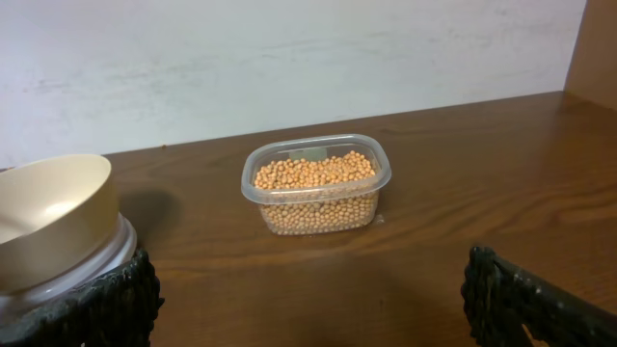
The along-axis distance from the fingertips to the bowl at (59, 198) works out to 253 mm.
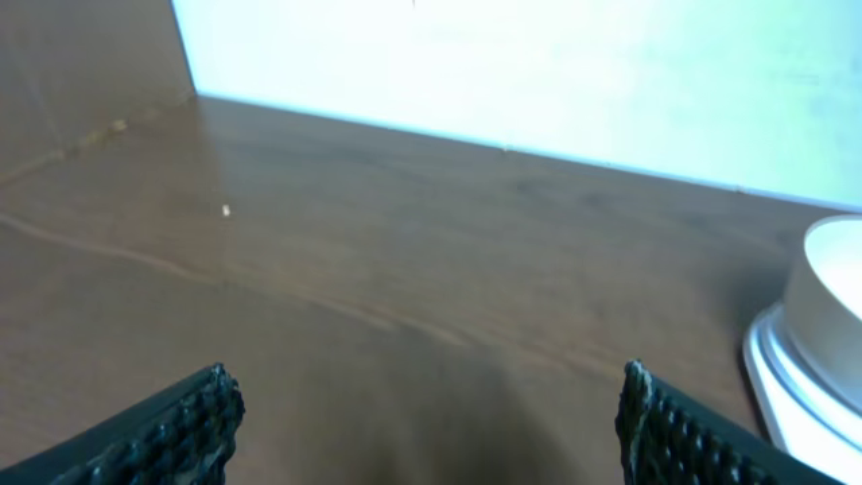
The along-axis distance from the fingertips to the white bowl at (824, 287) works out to 142 mm.
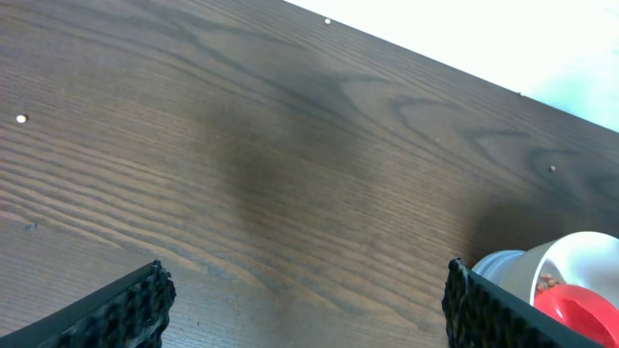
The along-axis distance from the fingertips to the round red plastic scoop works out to 122 mm.
